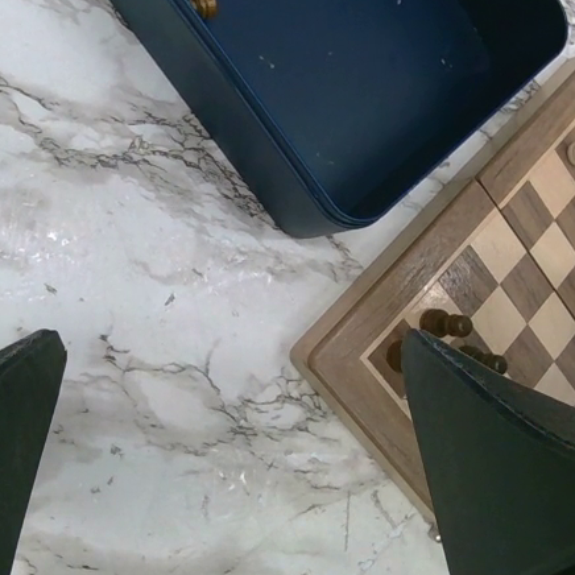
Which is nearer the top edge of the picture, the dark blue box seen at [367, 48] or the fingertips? The dark blue box seen at [367, 48]
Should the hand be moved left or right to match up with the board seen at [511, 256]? Right
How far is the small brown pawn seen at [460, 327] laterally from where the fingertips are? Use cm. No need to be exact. Right 11 cm
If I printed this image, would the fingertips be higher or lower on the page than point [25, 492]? Higher
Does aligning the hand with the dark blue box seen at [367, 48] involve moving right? Yep
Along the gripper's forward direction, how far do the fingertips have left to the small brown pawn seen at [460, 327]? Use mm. Roughly 76 mm
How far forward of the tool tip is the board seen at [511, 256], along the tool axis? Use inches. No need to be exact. Roughly 5 in
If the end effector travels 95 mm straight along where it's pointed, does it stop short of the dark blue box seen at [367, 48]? Yep
